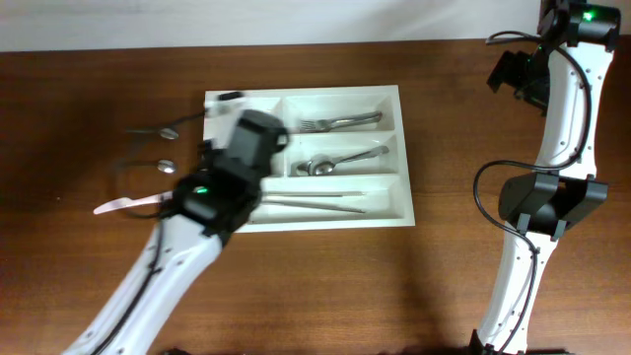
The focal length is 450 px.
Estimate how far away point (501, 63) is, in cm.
80.2
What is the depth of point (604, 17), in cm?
58.8
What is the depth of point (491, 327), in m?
0.682
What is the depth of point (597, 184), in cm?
56.6
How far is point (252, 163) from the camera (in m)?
0.532
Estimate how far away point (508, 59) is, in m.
0.802
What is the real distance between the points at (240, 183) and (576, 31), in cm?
47.8
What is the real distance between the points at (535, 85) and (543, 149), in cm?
17.4
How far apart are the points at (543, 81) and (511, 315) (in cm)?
36.9
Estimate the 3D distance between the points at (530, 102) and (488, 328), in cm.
38.8
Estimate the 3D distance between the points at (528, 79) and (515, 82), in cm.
3.2
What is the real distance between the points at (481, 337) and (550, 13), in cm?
48.6
